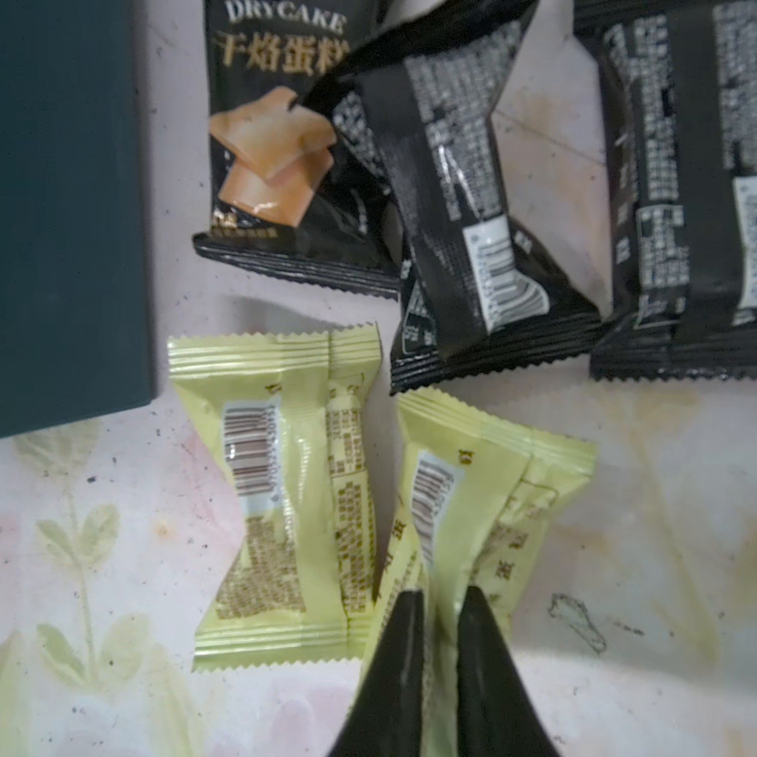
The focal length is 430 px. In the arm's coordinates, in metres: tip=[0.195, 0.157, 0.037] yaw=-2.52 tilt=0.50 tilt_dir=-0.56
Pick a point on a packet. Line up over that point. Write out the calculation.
Packet: pixel (274, 392)
Going straight down, the gripper lands at: (436, 613)
Gap right in the picture ≈ -0.043 m
Gap up in the picture ≈ 0.045 m
Picture right, in the arm's axes = (cos(yaw), sin(yaw)) = (cos(-2.52), sin(-2.52)) = (-0.813, -0.582)
Picture up, in the arm's axes = (-sin(yaw), cos(yaw)) = (0.582, -0.813)
Move = gap right × picture right + gap up × picture up = -0.043 × (-0.813, -0.582) + 0.045 × (0.582, -0.813) = (0.061, -0.012) m
New position = tip + move = (0.195, 0.157) + (0.061, -0.012) = (0.256, 0.145) m
Distance to move = √(0.061² + (-0.012)²) = 0.062 m
Lined up before moving (within 0.02 m)? 0.062 ≥ 0.02, so no
